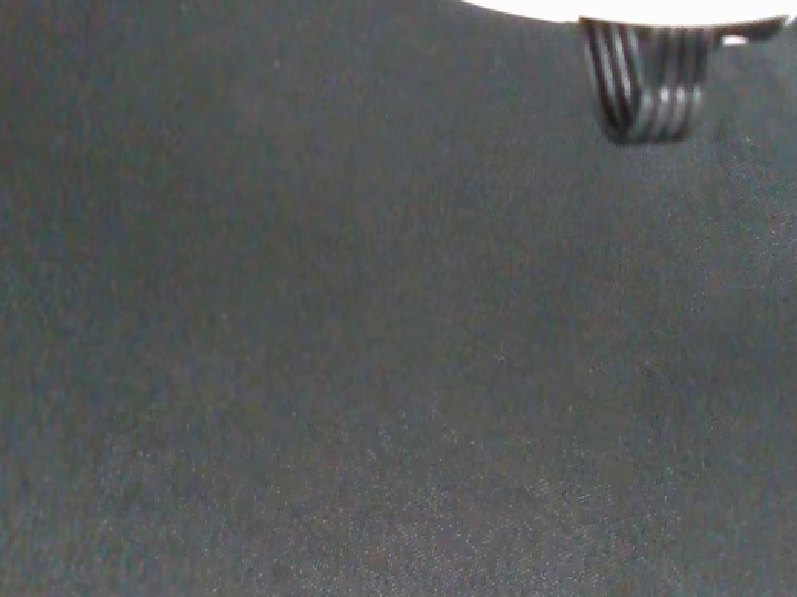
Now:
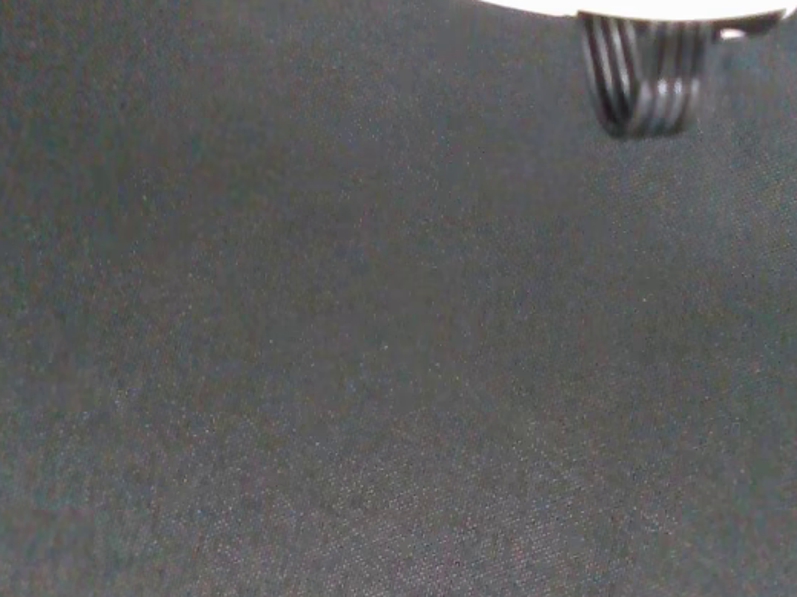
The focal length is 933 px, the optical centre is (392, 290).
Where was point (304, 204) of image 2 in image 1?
[321, 281]
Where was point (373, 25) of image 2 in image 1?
[382, 108]
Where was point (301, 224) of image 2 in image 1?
[319, 300]
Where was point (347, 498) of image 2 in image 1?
[370, 561]
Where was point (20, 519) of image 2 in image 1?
[62, 591]
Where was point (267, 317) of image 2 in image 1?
[289, 391]
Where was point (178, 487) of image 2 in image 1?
[210, 556]
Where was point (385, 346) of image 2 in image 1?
[402, 415]
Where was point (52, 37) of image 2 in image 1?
[78, 131]
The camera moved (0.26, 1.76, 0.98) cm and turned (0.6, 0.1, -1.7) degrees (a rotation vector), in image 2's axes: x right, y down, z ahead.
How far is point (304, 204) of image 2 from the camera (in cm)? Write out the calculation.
Match in image 1: (321, 281)
Lens distortion: small
Without the rotation = (321, 281) rotated by (-0.6, -0.1, 1.7) degrees = (320, 289)
Shift in y = 289 - 204 = 85 px
Pixels from centre = 289 - 290 = -1 px
Depth = (focal length * move down - pixels from centre * move ahead) / shift = (933 * 1.76 - (-1) * 0.98) / 85 = (1642.08 - (-0.98)) / 85 = 1643.06 / 85 = 19.3 cm
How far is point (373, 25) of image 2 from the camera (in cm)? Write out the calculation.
Match in image 1: (382, 108)
Lens distortion: small
Without the rotation = (382, 108) rotated by (-0.6, -0.1, 1.7) degrees = (386, 118)
Shift in y = 118 - 25 = 93 px
Pixels from centre = 118 - 290 = -172 px
Depth = (focal length * move down - pixels from centre * move ahead) / shift = (933 * 1.76 - (-172) * 0.98) / 93 = (1642.08 - (-168.56)) / 93 = 1810.64 / 93 = 19.5 cm
